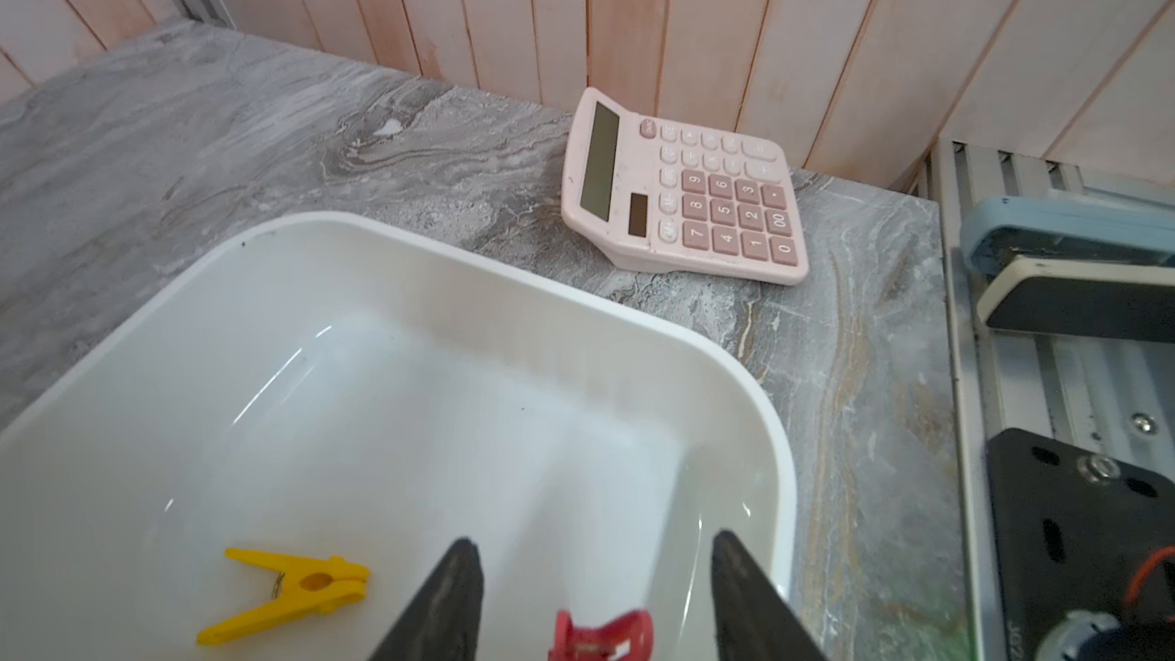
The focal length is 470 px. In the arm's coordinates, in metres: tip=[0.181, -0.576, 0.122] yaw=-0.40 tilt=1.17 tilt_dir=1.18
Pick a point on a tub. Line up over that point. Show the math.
Tub: pixel (444, 271)
Spot straight below the gripper: (602, 627)
Error right in the picture: about -0.069 m
Error up in the picture: about 0.119 m
Picture right, in the arm's axes = (cos(yaw), sin(yaw)) = (cos(-0.40), sin(-0.40)) = (0.921, -0.389)
Picture up, in the arm's axes = (-sin(yaw), cos(yaw)) = (0.389, 0.921)
Move = error right * picture right + error up * picture up = -0.069 * (0.921, -0.389) + 0.119 * (0.389, 0.921) = (-0.017, 0.136) m
New position = tip + move = (0.181, -0.576) + (-0.017, 0.136) = (0.164, -0.440) m
Length of the move = sqrt((-0.017)^2 + 0.136^2) = 0.137 m
Already lined up (within 0.02 m)? 0.137 >= 0.02, so no
